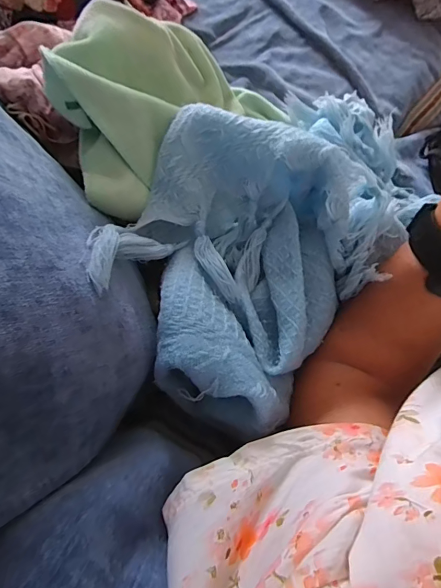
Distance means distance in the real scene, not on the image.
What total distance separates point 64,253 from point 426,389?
215 millimetres

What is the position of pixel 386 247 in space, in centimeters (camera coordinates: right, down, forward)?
(11.8, -3.2, 30.3)

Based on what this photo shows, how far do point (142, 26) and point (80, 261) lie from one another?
187mm

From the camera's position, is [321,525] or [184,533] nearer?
[321,525]

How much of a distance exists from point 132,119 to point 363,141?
207mm

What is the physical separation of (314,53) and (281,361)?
0.40 meters

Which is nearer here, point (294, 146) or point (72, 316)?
point (72, 316)

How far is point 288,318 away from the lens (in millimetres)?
267

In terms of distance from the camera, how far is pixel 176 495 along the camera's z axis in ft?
0.68

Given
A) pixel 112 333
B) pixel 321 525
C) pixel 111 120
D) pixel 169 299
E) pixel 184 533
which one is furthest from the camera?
pixel 111 120

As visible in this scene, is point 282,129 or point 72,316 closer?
point 72,316

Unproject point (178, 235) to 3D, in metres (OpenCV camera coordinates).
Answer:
(-0.030, -0.040, 0.295)

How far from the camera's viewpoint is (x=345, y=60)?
1.593 ft

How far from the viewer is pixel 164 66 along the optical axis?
31.5cm

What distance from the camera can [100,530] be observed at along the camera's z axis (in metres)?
0.18

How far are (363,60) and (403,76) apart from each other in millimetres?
48

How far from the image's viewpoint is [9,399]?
16.5 centimetres

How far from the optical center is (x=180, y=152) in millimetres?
287

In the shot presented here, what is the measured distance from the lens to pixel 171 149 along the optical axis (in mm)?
287

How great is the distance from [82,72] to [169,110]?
0.06 meters

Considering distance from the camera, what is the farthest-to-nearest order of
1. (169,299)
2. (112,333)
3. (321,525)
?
1. (169,299)
2. (112,333)
3. (321,525)

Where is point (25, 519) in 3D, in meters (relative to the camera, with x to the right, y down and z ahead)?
(-0.081, 0.094, 0.162)

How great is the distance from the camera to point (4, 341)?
0.549 feet
